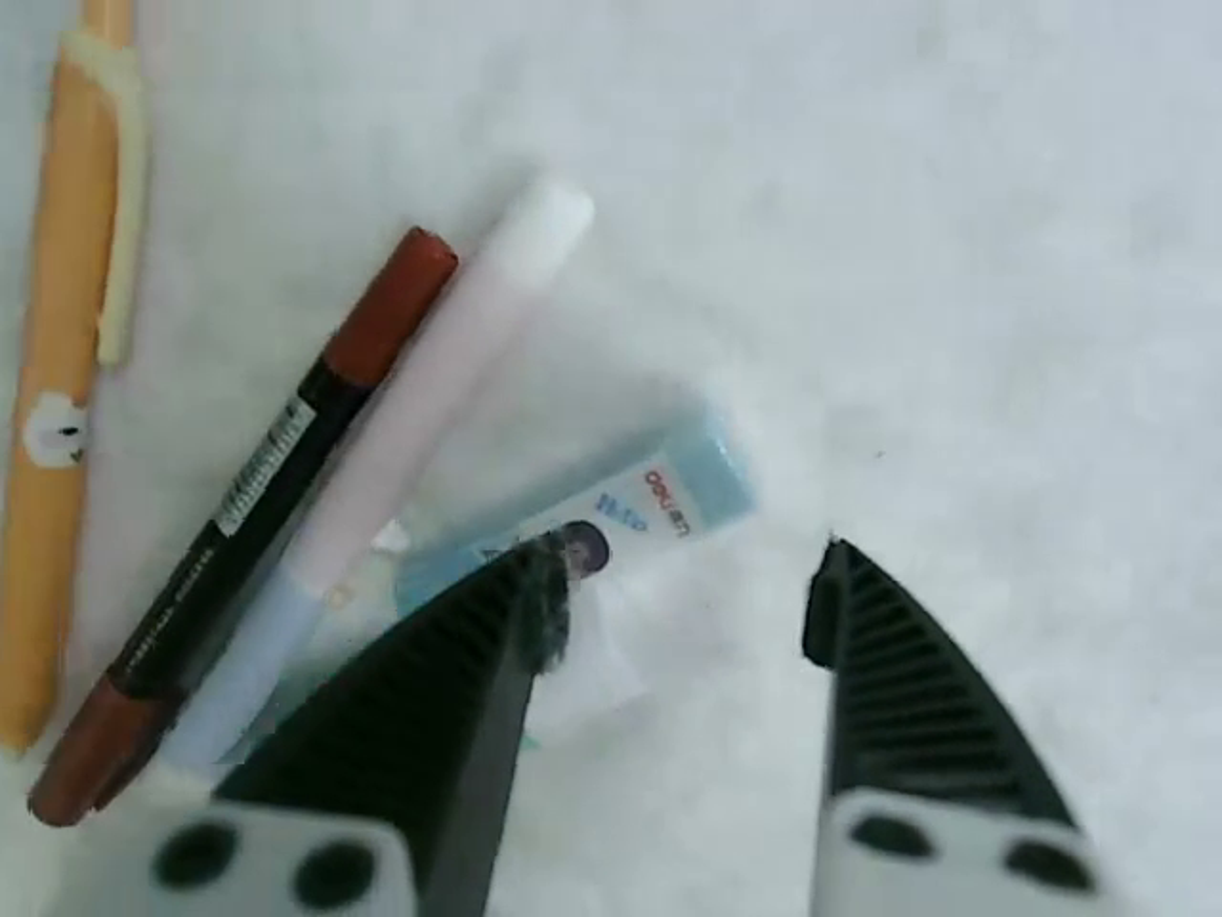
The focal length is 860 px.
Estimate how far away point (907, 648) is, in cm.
10.6
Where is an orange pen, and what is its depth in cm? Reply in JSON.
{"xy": [67, 363], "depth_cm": 15.8}
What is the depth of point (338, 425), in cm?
15.8
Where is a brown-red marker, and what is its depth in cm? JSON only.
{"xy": [270, 516], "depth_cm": 16.2}
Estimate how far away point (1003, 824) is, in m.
0.08
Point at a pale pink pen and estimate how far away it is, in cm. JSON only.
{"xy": [421, 404], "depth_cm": 15.6}
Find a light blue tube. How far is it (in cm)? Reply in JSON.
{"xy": [613, 516], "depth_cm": 15.9}
